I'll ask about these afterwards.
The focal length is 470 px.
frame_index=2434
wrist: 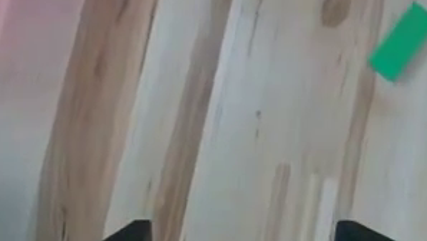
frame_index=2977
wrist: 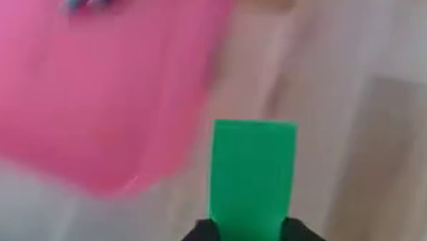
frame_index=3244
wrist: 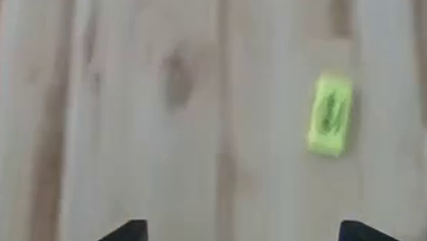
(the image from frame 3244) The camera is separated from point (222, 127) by 28.3 centimeters.
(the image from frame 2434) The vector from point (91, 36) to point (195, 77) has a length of 6.9 centimeters.
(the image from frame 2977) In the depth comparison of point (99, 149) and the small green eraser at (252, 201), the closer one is the small green eraser at (252, 201).
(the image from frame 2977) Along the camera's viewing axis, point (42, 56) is 27.6 centimeters out.
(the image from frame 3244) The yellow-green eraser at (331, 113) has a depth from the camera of 29.0 centimeters.
